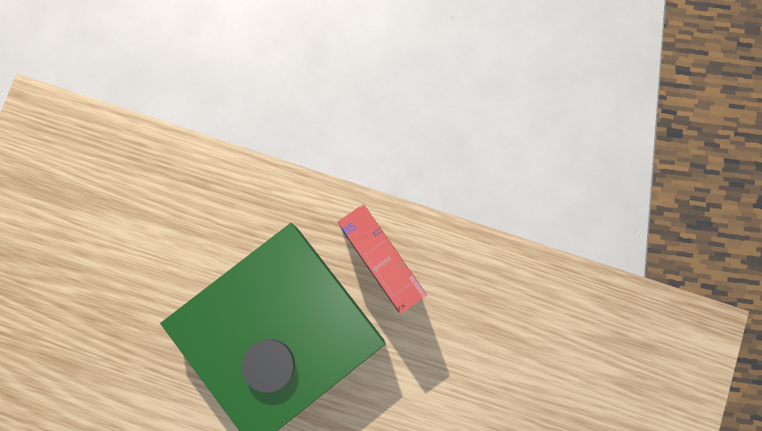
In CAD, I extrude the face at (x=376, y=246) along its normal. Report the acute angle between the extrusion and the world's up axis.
0 degrees
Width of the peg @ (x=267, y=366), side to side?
0.034 meters
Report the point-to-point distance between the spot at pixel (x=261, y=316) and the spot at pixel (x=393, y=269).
0.097 meters
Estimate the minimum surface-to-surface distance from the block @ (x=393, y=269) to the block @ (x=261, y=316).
0.021 meters
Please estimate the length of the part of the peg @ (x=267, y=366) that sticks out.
0.009 meters
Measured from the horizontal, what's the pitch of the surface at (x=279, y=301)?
0 degrees
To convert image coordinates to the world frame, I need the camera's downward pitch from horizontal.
83 degrees
